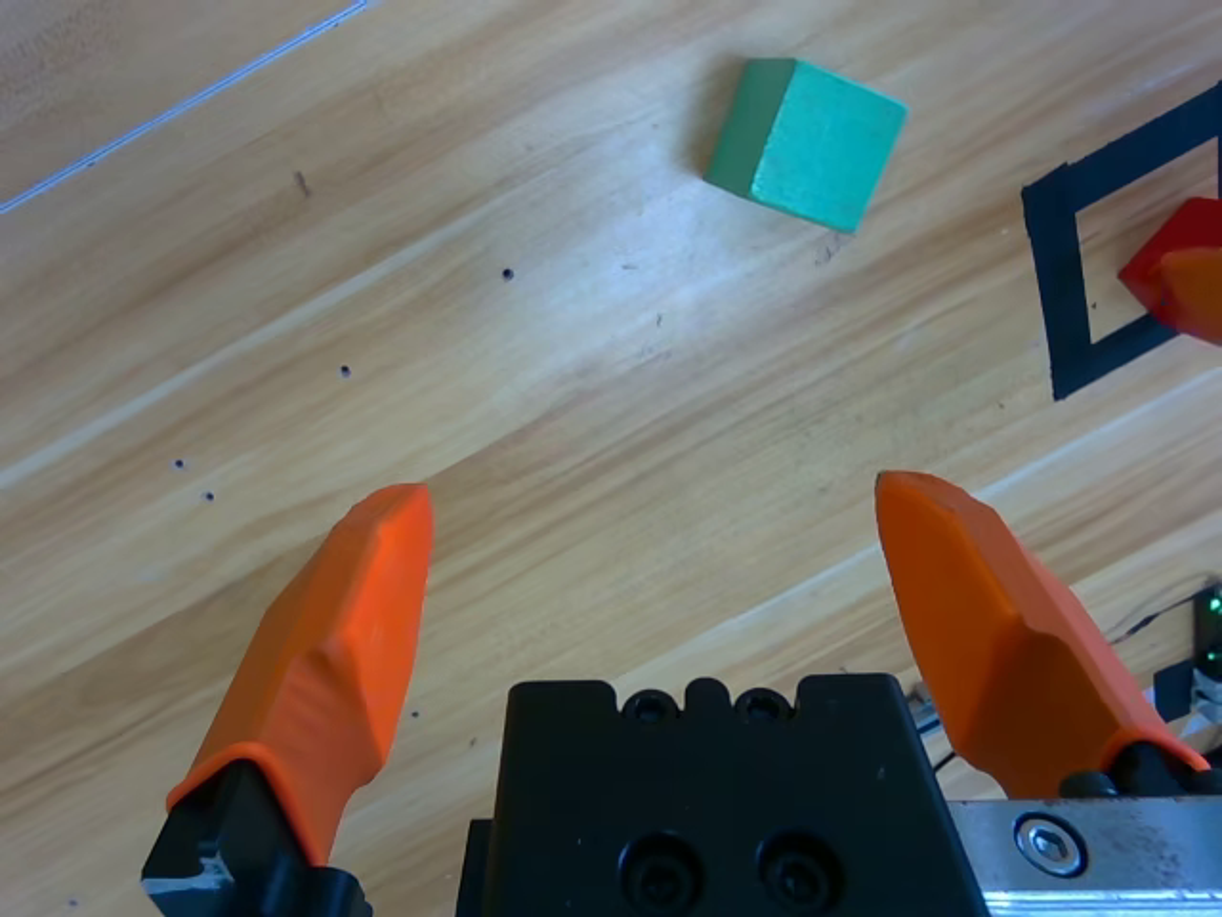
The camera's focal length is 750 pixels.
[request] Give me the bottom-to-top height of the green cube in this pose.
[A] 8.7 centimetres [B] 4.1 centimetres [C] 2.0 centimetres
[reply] B
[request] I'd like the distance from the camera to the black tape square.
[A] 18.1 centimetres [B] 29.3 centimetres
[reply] B
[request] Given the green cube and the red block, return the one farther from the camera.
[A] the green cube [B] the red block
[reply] B
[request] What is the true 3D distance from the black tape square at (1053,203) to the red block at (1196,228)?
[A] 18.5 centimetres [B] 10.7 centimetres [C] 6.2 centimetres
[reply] C
